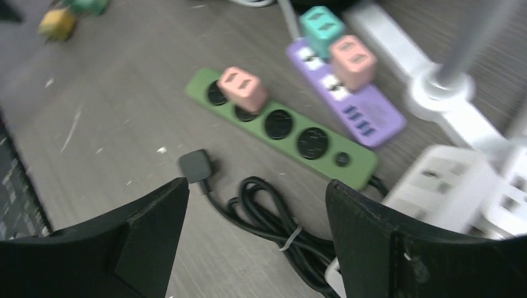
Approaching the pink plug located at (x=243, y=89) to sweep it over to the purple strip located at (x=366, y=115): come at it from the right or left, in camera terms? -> left
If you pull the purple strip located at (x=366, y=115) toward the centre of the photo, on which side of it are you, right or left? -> left
